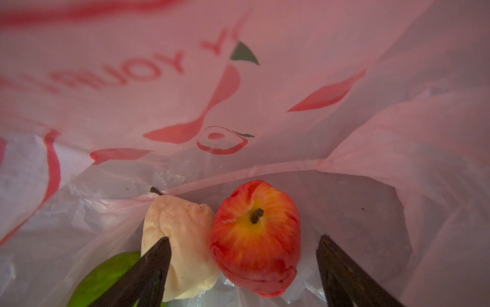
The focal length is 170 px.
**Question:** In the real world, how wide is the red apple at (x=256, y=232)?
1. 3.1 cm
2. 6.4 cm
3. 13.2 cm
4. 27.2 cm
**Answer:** 2.

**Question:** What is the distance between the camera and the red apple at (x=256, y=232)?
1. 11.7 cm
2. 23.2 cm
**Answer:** 1.

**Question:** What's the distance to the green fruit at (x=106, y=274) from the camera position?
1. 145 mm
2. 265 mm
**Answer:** 1.

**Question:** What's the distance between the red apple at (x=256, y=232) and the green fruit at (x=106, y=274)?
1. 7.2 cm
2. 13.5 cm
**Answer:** 2.

